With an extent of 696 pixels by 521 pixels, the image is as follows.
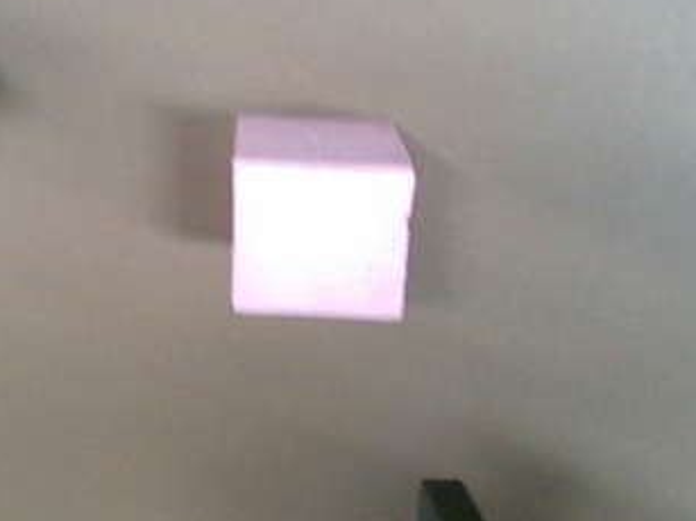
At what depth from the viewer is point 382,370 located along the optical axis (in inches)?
16.44

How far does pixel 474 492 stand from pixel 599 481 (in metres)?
0.059

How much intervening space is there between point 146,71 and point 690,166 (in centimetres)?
22.8

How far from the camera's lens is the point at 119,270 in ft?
1.267

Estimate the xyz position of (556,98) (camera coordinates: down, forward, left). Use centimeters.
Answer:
(-6.6, 36.7, -8.3)

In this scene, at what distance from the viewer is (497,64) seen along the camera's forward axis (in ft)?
1.178

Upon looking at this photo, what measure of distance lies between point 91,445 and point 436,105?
0.231 meters

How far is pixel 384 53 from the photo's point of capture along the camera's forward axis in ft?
1.160

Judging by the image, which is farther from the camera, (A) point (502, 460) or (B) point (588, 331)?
(A) point (502, 460)

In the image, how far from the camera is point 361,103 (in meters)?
0.362

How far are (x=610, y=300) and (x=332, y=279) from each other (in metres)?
0.145

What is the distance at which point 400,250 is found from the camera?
32.6 cm

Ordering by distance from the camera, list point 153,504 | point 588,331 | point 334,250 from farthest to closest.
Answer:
point 153,504
point 588,331
point 334,250

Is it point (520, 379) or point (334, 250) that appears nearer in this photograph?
point (334, 250)

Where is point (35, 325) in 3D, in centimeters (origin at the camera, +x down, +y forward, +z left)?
(3.0, 39.5, 14.5)

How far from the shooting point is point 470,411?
1.411ft

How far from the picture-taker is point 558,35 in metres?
0.356

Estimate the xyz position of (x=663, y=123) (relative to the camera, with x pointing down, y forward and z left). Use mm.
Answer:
(-57, 376, -126)

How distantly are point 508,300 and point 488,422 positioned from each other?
65 mm

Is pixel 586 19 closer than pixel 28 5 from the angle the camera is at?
No

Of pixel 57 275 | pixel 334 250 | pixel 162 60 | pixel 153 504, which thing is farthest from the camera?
pixel 153 504

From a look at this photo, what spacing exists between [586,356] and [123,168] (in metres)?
0.224

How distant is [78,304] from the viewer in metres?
0.392
